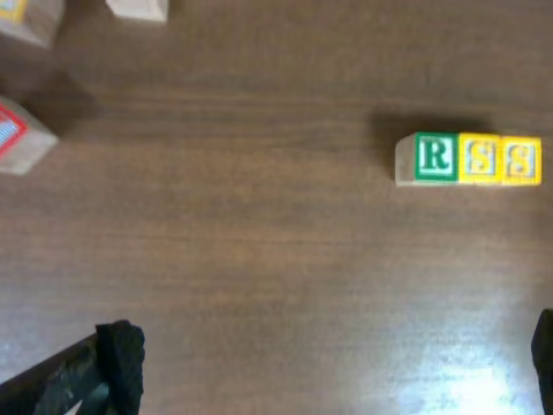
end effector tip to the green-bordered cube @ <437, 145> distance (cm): 17.0
